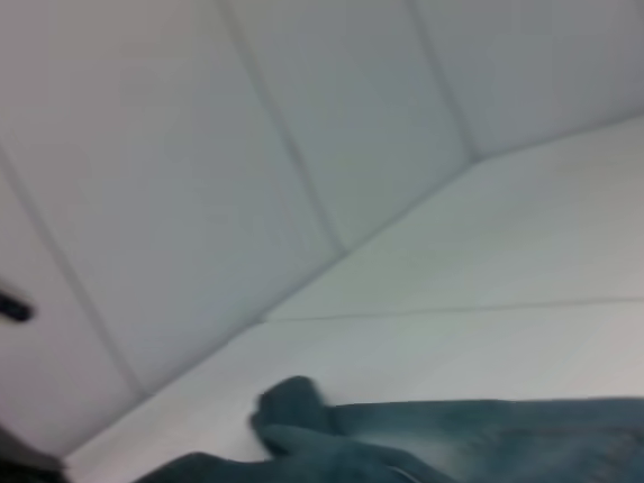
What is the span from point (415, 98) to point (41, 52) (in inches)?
24.70

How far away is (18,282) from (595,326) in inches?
26.79

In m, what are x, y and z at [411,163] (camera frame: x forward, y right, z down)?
(1.221, 0.162, -0.141)

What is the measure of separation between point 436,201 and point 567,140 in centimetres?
23.9

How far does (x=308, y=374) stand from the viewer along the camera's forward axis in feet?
2.39

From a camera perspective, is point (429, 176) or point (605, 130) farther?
point (429, 176)

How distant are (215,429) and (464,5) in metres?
0.82

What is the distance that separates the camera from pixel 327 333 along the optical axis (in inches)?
32.39

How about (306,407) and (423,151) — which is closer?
(306,407)

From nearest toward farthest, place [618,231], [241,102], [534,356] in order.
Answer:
[534,356] < [618,231] < [241,102]

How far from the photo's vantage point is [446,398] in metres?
0.54

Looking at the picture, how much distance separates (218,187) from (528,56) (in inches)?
21.98

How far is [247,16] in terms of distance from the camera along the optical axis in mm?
1041

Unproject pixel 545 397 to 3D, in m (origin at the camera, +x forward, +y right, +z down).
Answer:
(0.476, 0.156, 0.109)

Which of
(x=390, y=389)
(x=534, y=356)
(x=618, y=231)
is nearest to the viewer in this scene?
(x=534, y=356)

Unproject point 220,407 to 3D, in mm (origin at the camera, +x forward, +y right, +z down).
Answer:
(769, -113, 185)

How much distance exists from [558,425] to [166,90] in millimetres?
740

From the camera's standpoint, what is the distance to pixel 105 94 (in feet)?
3.04

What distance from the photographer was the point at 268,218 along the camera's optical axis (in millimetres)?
1057

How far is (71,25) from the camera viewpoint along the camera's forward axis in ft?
2.97

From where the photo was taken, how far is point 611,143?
3.281ft

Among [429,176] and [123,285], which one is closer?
[123,285]

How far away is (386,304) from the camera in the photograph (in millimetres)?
816
